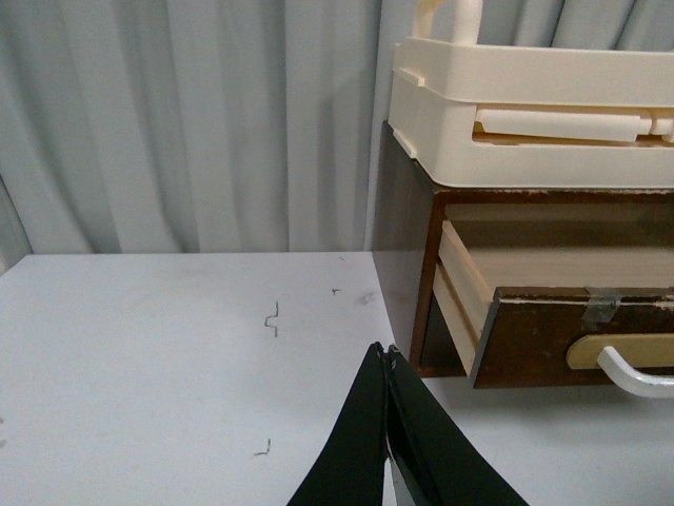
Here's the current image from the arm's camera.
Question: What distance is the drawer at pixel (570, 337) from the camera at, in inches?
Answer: About 10.1 inches from the camera.

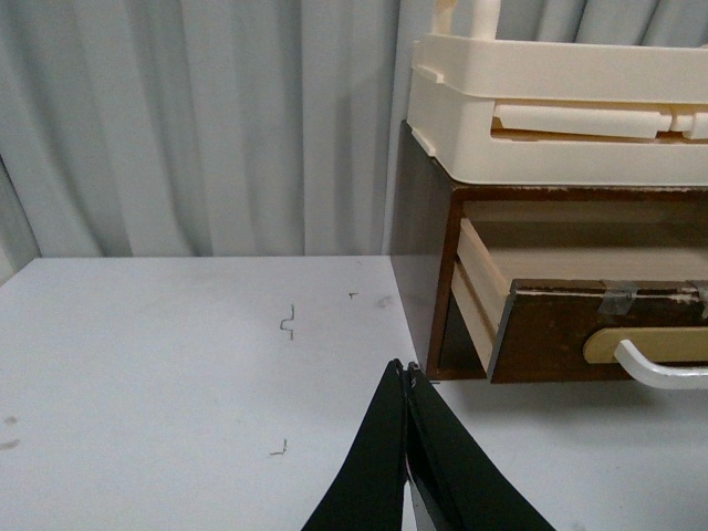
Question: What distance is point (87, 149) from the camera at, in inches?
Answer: About 23.6 inches from the camera.

